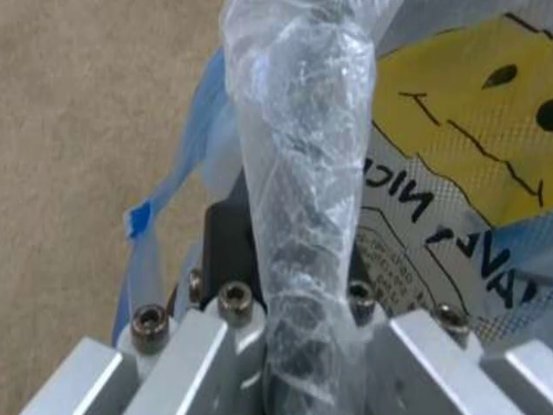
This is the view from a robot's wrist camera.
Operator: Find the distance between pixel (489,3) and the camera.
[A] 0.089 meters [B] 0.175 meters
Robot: B
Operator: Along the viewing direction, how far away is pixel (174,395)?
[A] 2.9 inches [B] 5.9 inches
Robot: A
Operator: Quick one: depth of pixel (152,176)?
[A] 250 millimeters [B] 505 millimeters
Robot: B
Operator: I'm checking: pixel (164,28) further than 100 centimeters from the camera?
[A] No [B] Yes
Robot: A
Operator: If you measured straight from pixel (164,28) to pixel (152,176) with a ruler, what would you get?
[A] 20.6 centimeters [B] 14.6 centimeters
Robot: A
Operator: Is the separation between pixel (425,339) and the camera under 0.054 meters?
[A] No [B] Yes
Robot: A
